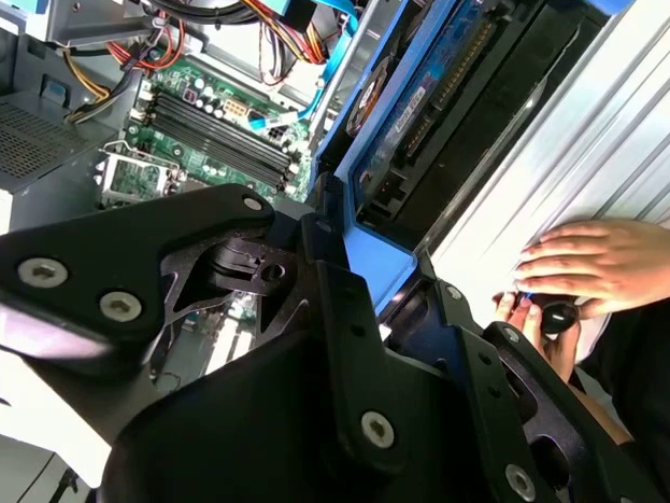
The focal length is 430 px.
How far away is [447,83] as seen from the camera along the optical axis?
0.12 meters

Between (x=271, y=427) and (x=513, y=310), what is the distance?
1.522 ft

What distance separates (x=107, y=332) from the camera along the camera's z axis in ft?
0.21

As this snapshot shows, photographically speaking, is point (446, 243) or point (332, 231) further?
point (446, 243)

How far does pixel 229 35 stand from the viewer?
0.36 metres

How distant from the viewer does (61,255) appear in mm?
70

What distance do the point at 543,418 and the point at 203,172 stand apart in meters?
0.38

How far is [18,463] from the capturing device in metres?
1.26

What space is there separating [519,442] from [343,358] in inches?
1.46

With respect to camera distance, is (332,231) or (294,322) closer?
(294,322)

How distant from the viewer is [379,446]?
0.206ft

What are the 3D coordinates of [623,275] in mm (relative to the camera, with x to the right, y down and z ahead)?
(290, 24, 423)

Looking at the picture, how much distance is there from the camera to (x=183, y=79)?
1.216ft

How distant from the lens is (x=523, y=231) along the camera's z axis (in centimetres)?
45.7

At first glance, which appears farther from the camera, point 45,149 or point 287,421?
point 45,149

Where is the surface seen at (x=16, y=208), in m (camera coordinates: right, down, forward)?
(-0.219, -0.030, 0.289)

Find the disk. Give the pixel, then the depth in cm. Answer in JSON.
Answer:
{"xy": [423, 113], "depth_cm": 12.7}

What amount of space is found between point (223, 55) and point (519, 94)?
321 mm
